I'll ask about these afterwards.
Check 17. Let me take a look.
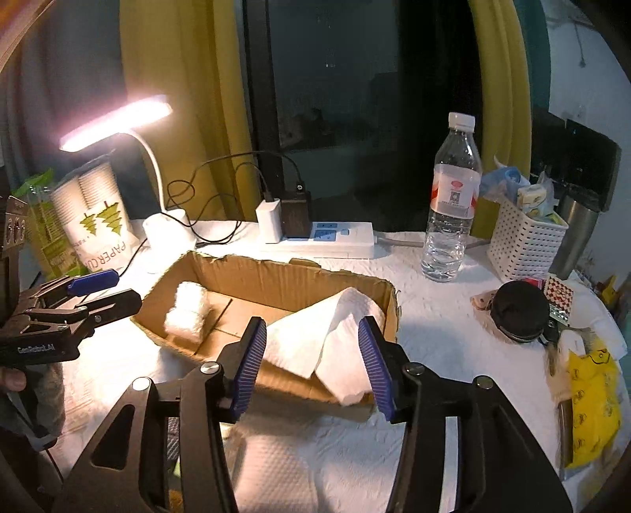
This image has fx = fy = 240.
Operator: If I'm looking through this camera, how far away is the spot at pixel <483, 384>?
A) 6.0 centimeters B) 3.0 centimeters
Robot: A
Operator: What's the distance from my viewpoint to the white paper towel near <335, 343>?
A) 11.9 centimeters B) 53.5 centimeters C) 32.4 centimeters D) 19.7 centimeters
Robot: D
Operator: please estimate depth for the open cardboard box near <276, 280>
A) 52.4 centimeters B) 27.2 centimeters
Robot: B
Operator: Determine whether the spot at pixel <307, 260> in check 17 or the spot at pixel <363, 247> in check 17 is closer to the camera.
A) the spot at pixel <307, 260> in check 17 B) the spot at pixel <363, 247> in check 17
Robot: A
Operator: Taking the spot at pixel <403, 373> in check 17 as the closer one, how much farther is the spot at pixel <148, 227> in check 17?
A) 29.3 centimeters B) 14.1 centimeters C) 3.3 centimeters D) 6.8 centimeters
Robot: A
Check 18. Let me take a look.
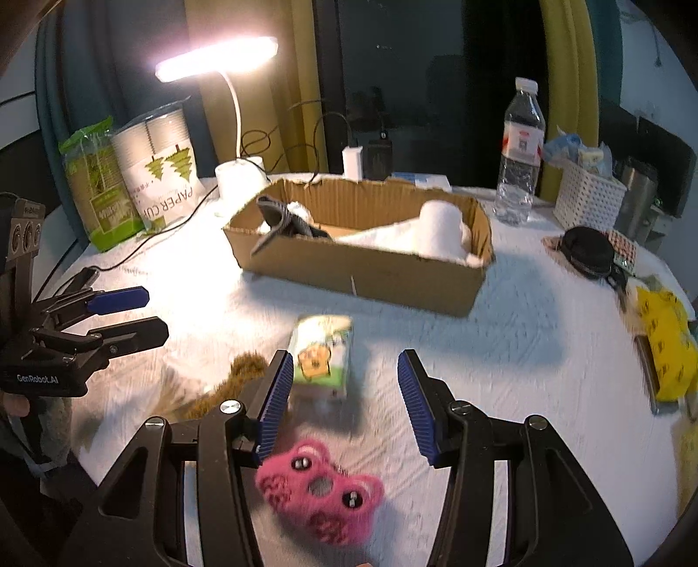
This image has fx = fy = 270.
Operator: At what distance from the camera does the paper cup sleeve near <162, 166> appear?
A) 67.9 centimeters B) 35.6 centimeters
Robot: B
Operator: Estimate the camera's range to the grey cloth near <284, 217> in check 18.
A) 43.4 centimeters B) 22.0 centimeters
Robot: B
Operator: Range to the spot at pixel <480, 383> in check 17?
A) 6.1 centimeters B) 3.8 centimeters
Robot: A
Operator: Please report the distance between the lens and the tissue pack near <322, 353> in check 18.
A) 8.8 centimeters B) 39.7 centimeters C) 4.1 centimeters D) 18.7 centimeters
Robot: D
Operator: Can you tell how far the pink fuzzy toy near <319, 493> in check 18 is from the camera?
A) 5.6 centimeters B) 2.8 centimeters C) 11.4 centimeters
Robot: C
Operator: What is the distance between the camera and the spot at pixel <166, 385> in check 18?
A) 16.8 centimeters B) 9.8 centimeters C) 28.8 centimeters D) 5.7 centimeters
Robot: A
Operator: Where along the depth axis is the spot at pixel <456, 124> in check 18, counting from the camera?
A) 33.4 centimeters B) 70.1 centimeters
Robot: B
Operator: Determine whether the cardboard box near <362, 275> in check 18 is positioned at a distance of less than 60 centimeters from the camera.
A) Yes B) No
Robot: A
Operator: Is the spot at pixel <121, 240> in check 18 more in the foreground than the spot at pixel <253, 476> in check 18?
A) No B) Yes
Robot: A
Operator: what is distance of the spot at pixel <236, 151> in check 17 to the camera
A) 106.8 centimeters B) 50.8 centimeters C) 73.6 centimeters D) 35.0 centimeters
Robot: B
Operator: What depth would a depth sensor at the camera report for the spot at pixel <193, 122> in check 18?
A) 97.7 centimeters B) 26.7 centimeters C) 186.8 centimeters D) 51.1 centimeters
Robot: D
